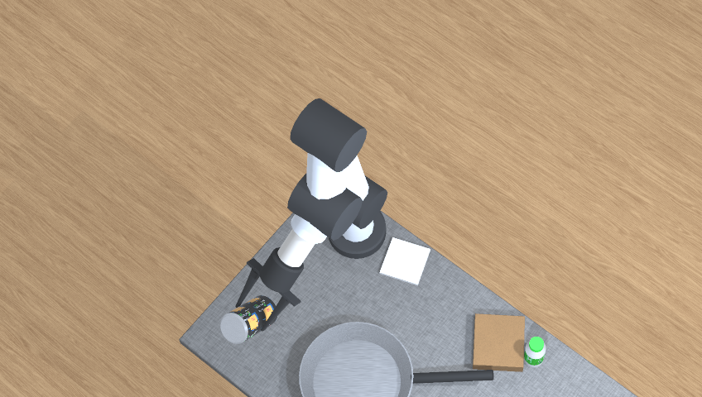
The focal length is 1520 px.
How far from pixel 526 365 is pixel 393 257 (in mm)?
373

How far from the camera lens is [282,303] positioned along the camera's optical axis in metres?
3.015

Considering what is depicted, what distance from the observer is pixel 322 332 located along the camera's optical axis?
3.229 m

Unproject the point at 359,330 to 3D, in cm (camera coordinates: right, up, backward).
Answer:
(1.9, -28.2, -324.6)

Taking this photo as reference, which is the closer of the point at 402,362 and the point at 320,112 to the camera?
the point at 320,112

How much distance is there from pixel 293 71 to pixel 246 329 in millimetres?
1638

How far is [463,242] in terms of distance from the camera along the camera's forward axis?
4275mm

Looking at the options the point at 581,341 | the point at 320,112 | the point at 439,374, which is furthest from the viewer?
the point at 581,341

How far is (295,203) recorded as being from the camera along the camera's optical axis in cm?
289.7

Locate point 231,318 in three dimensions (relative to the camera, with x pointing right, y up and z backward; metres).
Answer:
(-0.238, -0.240, -3.028)

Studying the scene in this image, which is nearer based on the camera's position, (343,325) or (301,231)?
(301,231)

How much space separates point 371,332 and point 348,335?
50 millimetres

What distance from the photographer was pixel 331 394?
3.214 metres

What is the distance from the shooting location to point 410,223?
4306 mm

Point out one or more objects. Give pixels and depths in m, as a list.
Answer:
- bottle [535,352]: 3.155 m
- can [247,319]: 3.026 m

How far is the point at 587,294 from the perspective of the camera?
4195 mm

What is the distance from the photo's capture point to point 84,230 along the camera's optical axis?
4.342 m

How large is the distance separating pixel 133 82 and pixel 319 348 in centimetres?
157.1
